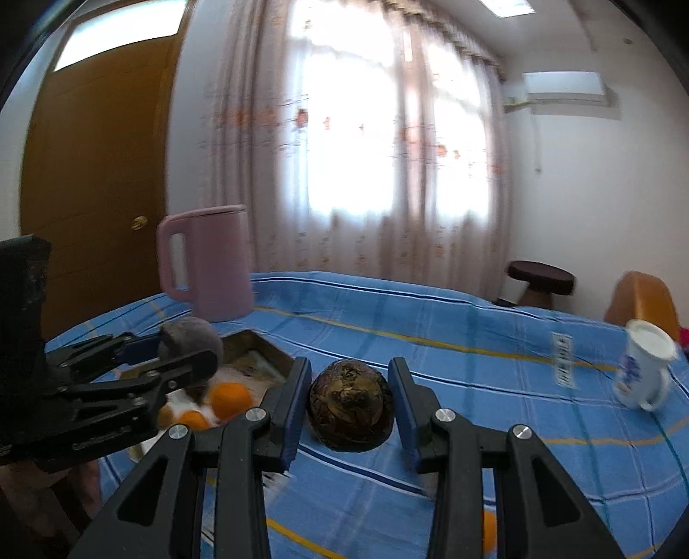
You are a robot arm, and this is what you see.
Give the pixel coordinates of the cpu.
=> No cpu in view, so I can't say.
At which pixel can you see the blue checked cloth, and how far away, in m?
=> x=430, y=318, 0.399 m
Distance between the dark brown mottled fruit @ x=350, y=406 and the surface at x=569, y=356 please
Tell me briefly.
=> The distance is about 0.380 m.
